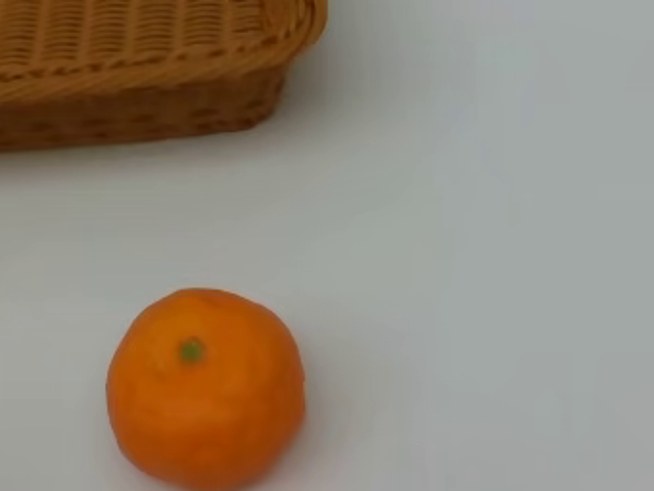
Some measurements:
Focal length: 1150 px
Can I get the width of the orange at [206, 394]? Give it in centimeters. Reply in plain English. The orange at [206, 394] has a width of 7.1 centimeters.
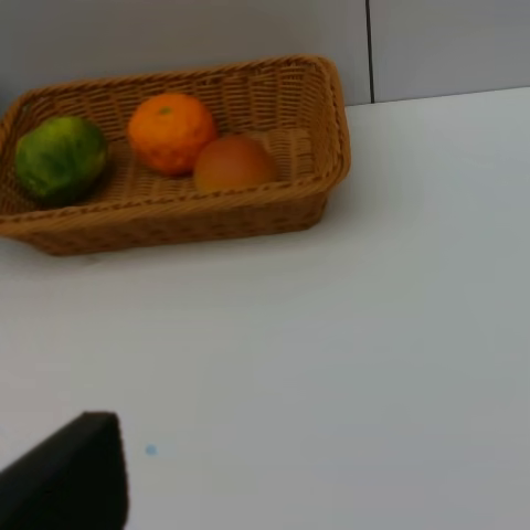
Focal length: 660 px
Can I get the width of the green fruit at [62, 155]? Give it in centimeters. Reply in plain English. The green fruit at [62, 155] has a width of 7.6 centimeters.
